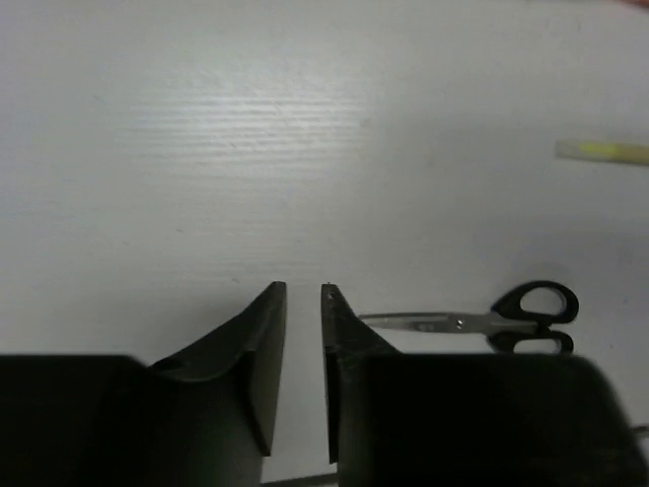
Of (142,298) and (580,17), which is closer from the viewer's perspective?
(142,298)

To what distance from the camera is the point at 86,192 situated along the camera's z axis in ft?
0.710

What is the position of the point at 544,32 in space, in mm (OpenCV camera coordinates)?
(148, -140, 257)

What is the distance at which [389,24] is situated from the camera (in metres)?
0.238

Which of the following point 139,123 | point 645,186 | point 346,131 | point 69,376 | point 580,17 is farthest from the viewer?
point 645,186

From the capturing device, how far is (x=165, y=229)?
0.743ft

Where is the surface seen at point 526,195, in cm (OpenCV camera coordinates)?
(14.2, -3.5, 26.7)

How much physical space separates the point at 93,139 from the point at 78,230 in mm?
51

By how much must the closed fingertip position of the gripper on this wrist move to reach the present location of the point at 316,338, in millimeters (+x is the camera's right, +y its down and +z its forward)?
(5, 40, 101)

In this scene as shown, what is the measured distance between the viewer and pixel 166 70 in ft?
0.713

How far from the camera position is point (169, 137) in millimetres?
221

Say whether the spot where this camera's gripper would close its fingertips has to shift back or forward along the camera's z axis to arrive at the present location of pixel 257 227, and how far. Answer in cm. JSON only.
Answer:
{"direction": "forward", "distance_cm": 8.6}

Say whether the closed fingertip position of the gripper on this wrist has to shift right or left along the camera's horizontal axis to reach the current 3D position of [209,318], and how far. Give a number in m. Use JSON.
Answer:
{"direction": "left", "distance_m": 0.058}

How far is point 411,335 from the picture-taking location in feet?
0.860

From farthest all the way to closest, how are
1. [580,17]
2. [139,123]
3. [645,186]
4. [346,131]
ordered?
[645,186], [580,17], [346,131], [139,123]

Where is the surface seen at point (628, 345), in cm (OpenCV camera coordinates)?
(23.5, 7.4, 29.7)

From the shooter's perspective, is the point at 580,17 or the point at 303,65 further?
the point at 580,17

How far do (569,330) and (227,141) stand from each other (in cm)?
27.0

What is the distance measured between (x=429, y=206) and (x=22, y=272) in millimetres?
239

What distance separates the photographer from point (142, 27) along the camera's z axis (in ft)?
0.698

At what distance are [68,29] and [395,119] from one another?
0.186 metres

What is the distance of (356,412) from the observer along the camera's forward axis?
40mm

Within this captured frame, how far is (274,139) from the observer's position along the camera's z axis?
23.2 centimetres

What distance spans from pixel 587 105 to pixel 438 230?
13.7cm

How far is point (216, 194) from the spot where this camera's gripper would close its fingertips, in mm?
107

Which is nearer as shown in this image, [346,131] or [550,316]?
[346,131]

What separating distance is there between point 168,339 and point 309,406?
9.8 cm
